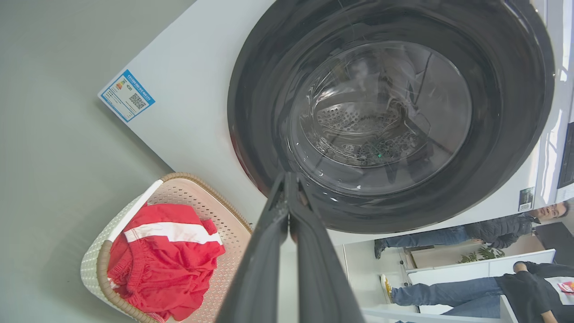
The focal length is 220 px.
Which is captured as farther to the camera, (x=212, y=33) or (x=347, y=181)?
(x=347, y=181)

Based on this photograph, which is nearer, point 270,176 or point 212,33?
point 212,33

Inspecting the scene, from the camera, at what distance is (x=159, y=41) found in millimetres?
337

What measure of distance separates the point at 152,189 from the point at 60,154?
0.191 meters

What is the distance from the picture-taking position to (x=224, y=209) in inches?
18.41

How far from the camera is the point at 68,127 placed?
1.253 ft

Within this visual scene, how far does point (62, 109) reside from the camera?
379mm

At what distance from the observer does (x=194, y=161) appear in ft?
1.568

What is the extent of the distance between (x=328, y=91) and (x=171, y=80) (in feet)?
0.886

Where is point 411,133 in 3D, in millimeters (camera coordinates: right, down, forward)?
(225, -68, 394)

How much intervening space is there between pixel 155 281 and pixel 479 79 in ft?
1.907

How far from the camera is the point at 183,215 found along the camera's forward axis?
1.485 ft

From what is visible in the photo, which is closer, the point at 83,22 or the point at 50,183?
the point at 50,183

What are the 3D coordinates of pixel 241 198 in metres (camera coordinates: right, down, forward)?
(-0.113, 0.070, 0.527)

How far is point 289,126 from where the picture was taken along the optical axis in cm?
39.5

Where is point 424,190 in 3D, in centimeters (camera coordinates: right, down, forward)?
(27.3, 4.2, 43.2)

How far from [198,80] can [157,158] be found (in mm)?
267

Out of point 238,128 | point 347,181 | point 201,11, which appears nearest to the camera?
point 201,11

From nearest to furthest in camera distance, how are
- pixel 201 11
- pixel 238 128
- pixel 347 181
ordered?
pixel 201 11 → pixel 238 128 → pixel 347 181

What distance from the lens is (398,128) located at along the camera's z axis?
398 mm

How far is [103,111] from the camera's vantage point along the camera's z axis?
443mm

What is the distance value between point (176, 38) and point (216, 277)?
1.610 ft

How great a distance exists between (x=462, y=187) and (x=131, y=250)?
0.603m
